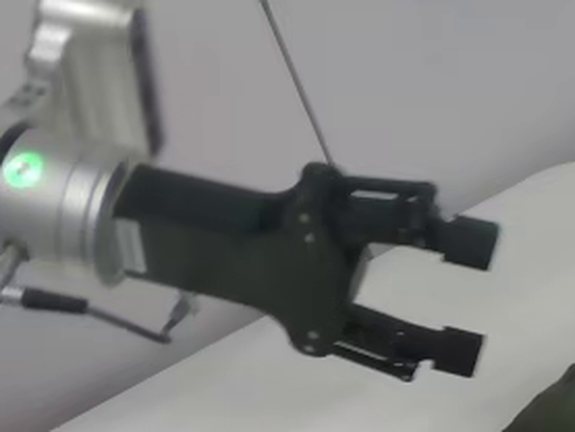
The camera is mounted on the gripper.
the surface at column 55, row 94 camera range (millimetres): 479
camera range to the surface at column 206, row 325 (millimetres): 843
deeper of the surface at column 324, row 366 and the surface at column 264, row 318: surface at column 264, row 318
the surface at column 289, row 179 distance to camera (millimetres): 841
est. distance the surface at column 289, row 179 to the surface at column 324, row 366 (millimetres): 178
